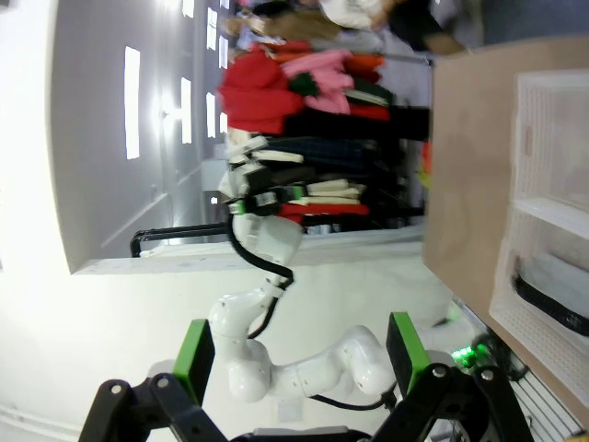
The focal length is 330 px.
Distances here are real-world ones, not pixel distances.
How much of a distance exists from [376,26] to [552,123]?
1561mm

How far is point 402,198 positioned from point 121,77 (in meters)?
2.807

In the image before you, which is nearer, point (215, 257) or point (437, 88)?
point (437, 88)

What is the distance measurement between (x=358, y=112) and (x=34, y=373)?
10.060ft

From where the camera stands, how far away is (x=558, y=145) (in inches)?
16.38

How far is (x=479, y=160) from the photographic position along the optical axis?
25.71 inches

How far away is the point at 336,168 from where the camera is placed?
6.100 ft

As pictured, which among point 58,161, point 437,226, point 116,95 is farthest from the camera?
point 116,95

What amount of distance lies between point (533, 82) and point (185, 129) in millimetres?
4886

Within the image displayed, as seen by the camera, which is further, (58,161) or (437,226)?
(58,161)

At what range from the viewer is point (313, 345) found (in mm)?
2071

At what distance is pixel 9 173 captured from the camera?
1.516m

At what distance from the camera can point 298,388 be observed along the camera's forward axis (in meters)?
0.834

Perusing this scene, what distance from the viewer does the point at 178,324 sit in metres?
1.891

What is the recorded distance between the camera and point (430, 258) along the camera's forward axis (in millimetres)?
920

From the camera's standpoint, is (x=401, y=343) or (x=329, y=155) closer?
(x=401, y=343)

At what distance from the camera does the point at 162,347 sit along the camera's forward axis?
75.75 inches

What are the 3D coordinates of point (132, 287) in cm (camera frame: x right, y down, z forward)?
(-96.9, 36.3, 180.9)

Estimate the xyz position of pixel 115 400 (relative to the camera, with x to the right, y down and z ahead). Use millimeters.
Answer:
(-55, 53, 82)

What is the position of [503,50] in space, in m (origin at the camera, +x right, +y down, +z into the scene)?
(0.410, -0.348, 0.502)

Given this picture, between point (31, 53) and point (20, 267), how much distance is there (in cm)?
138.5

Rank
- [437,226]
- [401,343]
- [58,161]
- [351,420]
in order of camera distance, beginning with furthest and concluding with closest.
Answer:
1. [351,420]
2. [58,161]
3. [437,226]
4. [401,343]

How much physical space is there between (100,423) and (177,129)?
15.289 feet
